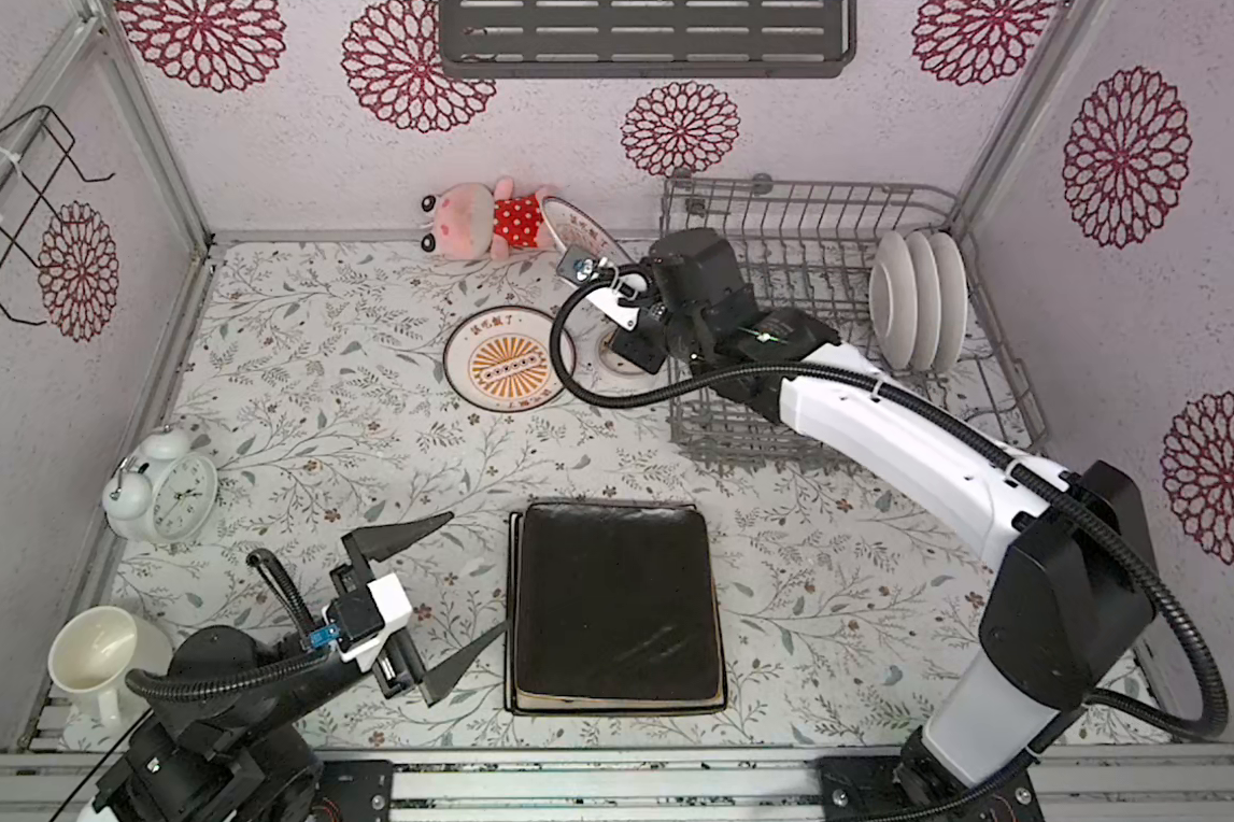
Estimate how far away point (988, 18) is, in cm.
101.4
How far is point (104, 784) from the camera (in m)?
0.552
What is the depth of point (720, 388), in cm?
62.4
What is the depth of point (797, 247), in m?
1.223
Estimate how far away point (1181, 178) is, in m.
0.853
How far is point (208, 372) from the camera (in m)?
1.080
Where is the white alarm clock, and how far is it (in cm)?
(168, 492), 87.2 cm
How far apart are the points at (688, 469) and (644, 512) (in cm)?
11.9
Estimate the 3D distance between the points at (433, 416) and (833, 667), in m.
0.543
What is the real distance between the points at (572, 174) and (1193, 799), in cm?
99.3
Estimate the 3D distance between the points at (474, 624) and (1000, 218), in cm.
96.1
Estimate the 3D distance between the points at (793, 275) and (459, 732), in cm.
76.1
